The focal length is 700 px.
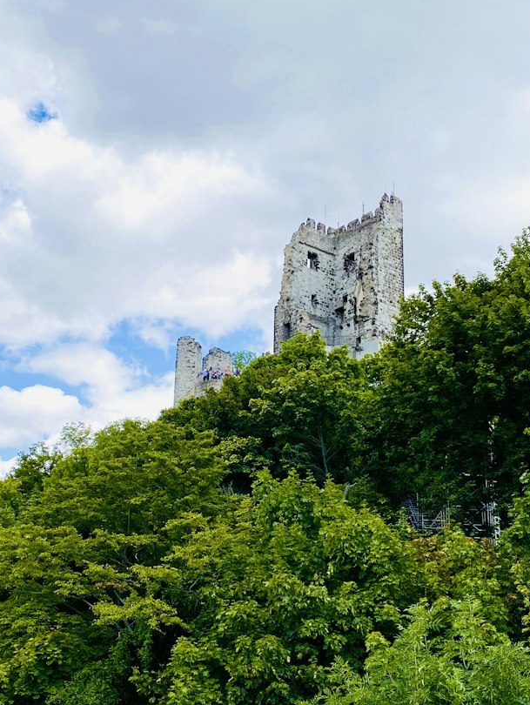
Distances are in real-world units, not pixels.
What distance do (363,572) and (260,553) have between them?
7.14ft

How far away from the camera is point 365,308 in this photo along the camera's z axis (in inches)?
2079

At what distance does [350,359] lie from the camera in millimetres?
30413

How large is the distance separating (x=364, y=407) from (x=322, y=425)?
3.69 meters

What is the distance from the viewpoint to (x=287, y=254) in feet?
185

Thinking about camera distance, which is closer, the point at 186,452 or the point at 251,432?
the point at 186,452

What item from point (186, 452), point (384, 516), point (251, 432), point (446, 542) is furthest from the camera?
point (251, 432)

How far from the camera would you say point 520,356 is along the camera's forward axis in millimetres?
18379

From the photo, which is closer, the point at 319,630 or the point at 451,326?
the point at 319,630

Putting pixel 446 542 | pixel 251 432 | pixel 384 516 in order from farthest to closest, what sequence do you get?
1. pixel 251 432
2. pixel 384 516
3. pixel 446 542

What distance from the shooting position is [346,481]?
82.8 feet

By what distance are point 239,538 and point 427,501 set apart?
24.8 ft

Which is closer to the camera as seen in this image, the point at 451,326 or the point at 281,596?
the point at 281,596

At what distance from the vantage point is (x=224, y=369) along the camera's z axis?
195 feet

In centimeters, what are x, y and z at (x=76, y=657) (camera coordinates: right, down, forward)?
(-407, 657, 1473)

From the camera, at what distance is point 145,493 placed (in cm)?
1658

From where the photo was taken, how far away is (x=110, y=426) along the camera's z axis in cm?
2449

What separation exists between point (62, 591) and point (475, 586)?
8.41m

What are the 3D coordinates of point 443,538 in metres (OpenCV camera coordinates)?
(3.83, 4.03, 15.42)

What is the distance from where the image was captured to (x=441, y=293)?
2139cm

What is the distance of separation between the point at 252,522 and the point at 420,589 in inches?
159

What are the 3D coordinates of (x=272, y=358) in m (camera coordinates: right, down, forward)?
(0.32, 0.29, 32.31)

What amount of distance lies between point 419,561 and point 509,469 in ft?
17.1
